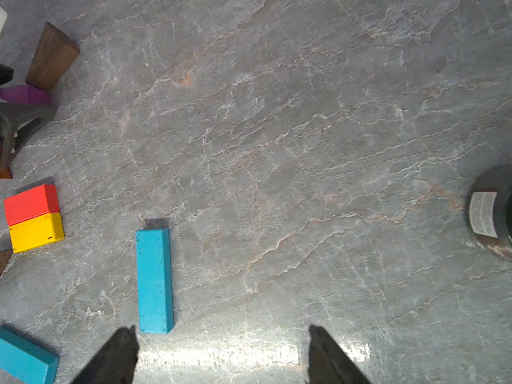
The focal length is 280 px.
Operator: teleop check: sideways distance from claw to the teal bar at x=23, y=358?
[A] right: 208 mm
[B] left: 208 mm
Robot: B
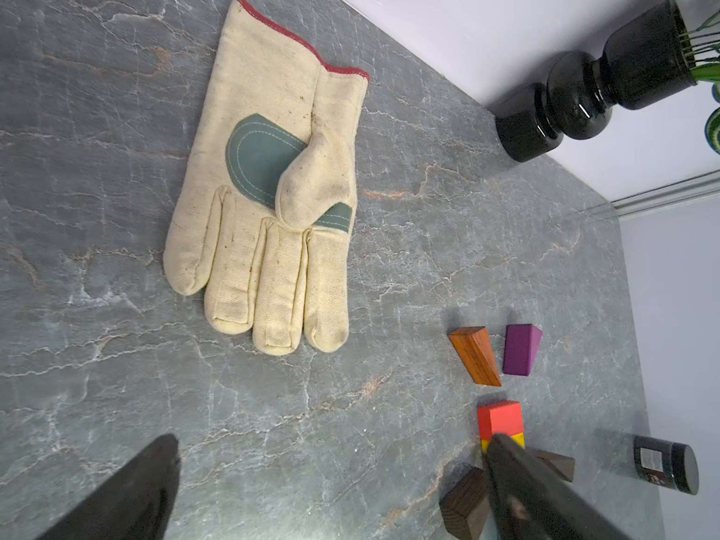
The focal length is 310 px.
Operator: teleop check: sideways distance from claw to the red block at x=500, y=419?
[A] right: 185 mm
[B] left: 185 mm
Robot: A
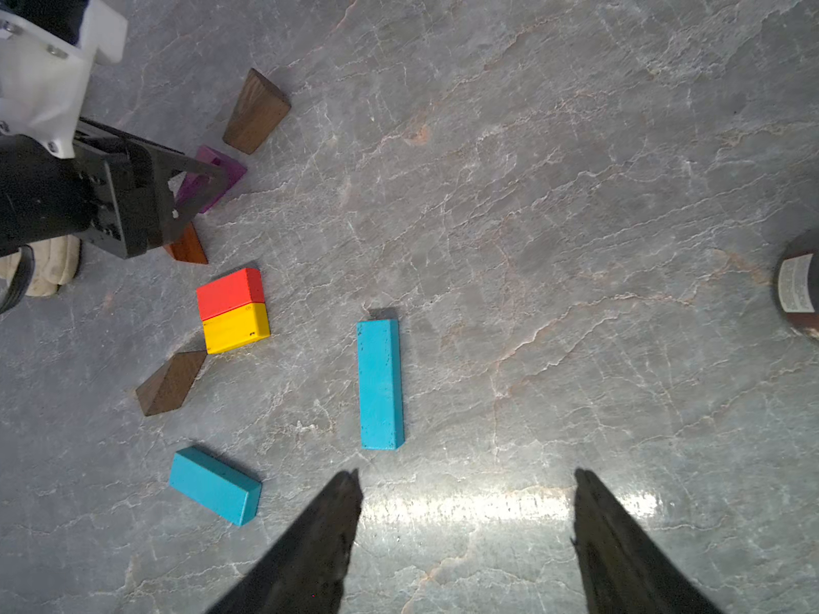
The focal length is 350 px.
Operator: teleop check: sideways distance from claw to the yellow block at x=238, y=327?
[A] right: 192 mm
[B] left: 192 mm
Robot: B
